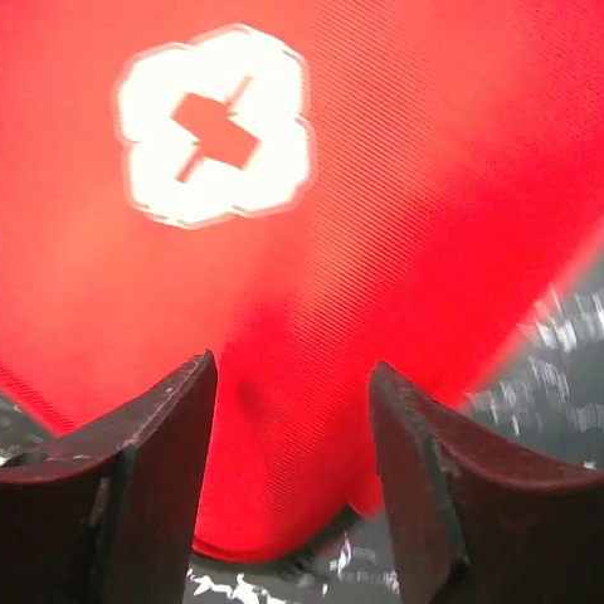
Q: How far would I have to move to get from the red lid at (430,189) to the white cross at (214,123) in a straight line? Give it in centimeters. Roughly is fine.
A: ~7 centimeters
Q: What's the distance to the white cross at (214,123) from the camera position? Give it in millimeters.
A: 164 millimeters, roughly.
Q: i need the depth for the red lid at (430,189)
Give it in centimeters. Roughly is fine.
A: It's 16 centimeters away.
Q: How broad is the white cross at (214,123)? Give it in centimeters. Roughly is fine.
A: I'd estimate 6 centimeters.
